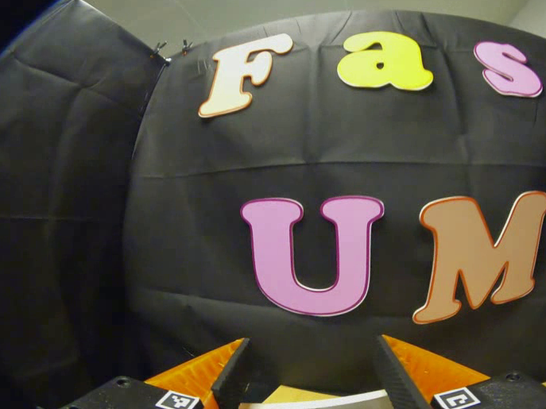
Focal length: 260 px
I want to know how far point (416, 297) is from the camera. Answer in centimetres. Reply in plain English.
From the lens, point (416, 297) is about 40.8 centimetres away.
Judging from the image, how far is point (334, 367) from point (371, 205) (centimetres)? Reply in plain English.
The direct distance between point (334, 367) and point (371, 205) works out to 45.5 centimetres.
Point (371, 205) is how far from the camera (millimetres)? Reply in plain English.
The estimated depth of point (371, 205) from the camera is 450 millimetres.
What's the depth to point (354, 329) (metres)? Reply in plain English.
The camera is separated from point (354, 329) by 0.460 metres.
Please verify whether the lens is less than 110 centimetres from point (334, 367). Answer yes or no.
Yes.
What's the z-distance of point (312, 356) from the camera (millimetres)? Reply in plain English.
From where the picture was taken, point (312, 356) is about 499 millimetres away.
